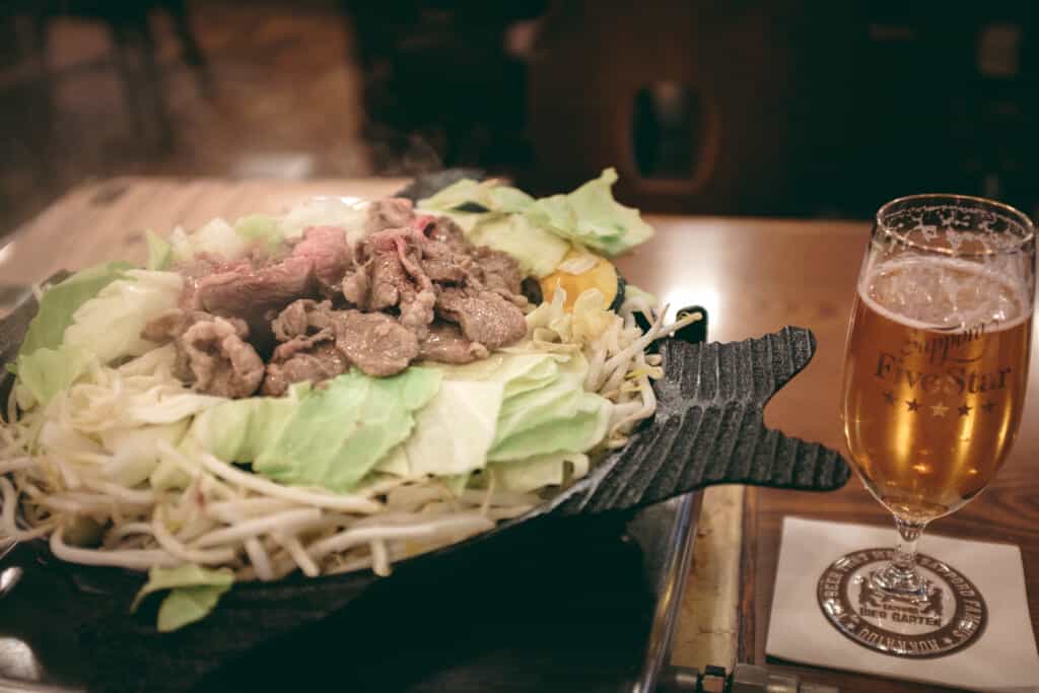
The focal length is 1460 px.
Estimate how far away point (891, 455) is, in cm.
58.9
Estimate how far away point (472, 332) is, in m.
0.621
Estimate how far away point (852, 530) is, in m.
0.673
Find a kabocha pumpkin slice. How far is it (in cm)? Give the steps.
Position in the image: (585, 278)
Endpoints: (543, 277), (623, 280)
Apparent span = sqrt((623 - 543)**2 + (280 - 277)**2) = 80 px
Physical span ~ 3.8 cm
Distance = focal length * physical span / apparent span = 1460 * 3.8 / 80 = 69.3 cm
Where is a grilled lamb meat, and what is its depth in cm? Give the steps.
Position in the image: (374, 292)
Endpoints: (146, 336), (521, 276)
Apparent span = sqrt((521 - 146)**2 + (336 - 276)**2) = 380 px
Physical span ~ 16.2 cm
Distance = focal length * physical span / apparent span = 1460 * 16.2 / 380 = 62.2 cm
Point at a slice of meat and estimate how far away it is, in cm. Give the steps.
Position in the image: (256, 291)
Endpoints: (185, 306), (316, 278)
Apparent span = sqrt((316 - 185)**2 + (306 - 278)**2) = 134 px
Physical span ~ 5.7 cm
Distance = focal length * physical span / apparent span = 1460 * 5.7 / 134 = 62.1 cm
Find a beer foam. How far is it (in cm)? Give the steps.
Position in the image: (944, 295)
Endpoints: (858, 285), (1031, 305)
Apparent span = sqrt((1031 - 858)**2 + (305 - 285)**2) = 174 px
Physical span ~ 6.8 cm
Distance = focal length * physical span / apparent span = 1460 * 6.8 / 174 = 57.1 cm
